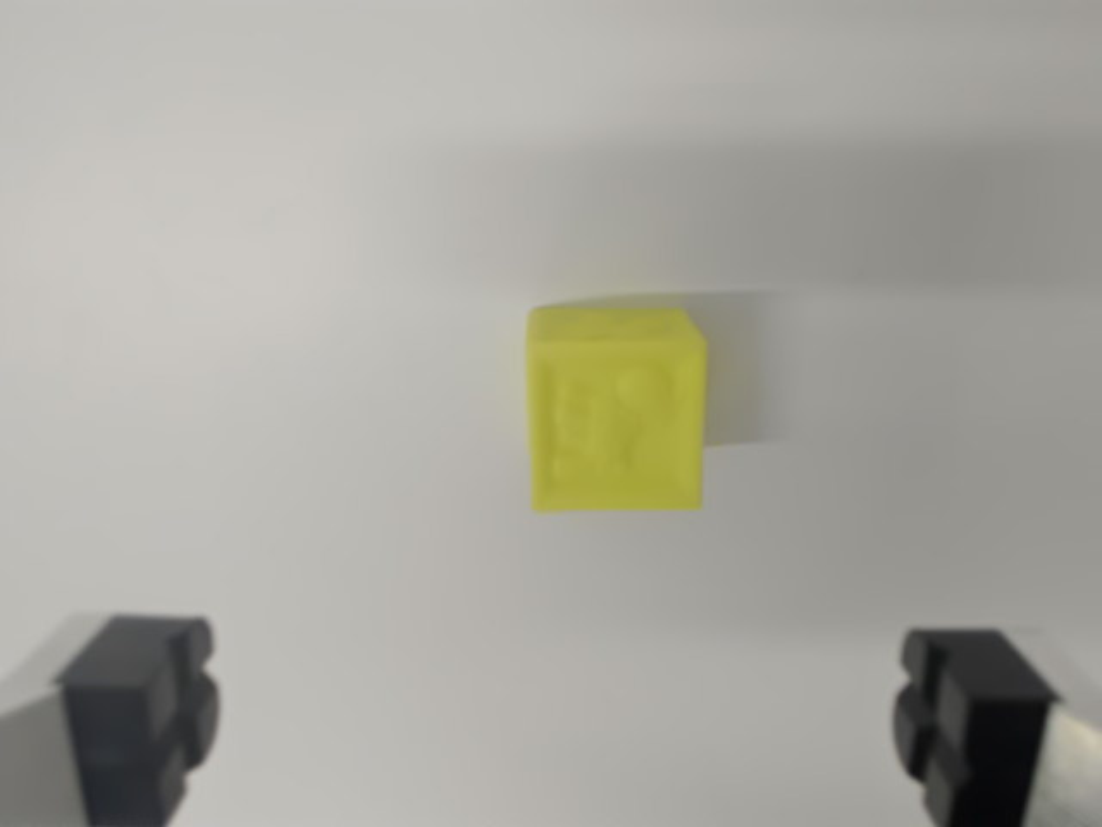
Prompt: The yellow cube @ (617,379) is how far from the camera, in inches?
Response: Its depth is about 10.2 in.

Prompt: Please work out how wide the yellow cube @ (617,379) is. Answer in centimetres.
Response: My estimate is 5.2 cm.

